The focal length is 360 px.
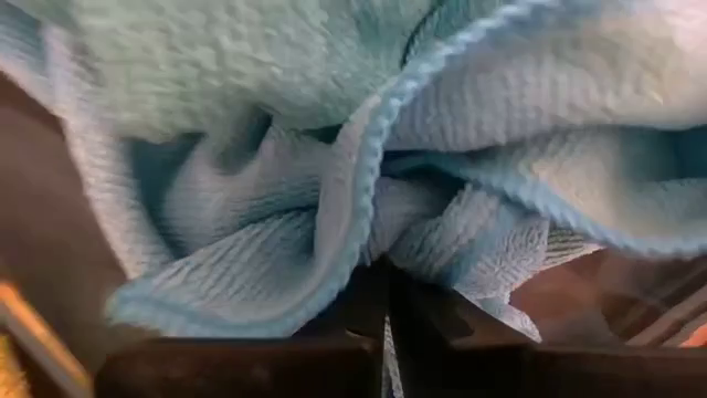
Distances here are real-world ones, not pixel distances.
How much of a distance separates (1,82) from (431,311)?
6.68 inches

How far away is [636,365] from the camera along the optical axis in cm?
3.5

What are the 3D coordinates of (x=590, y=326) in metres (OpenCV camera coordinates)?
(0.128, 0.069, 0.192)

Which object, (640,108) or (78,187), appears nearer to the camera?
(640,108)

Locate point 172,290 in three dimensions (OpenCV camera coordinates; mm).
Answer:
(-39, 19, 77)

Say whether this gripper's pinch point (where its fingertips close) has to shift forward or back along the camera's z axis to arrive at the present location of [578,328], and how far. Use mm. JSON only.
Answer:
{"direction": "forward", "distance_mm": 83}

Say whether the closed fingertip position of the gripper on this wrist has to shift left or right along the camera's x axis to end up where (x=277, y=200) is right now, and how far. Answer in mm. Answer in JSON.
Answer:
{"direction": "left", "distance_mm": 31}

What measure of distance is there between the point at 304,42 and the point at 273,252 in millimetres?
50

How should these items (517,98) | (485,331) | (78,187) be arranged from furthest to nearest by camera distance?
(78,187), (517,98), (485,331)

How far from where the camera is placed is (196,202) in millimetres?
97

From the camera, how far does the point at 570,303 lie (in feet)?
0.619

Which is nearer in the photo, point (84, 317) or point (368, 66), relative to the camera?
point (368, 66)

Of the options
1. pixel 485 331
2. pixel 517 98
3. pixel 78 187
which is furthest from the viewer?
pixel 78 187

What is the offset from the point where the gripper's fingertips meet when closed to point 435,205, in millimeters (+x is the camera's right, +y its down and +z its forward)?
(10, -17, -18)

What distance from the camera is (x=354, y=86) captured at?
88mm

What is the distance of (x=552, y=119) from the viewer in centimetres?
8.1

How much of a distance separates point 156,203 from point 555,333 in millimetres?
200

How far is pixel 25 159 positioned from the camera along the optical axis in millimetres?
138

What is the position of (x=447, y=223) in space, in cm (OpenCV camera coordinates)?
(2.2, 0.5, 8.3)

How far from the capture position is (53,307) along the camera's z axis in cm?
14.6

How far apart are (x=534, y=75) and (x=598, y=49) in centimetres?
1.5

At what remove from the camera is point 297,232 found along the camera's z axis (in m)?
0.088

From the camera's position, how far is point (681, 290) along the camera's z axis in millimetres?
197

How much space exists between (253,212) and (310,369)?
0.064m

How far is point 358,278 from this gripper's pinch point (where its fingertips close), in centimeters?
2.8

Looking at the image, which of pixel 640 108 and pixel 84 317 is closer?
pixel 640 108
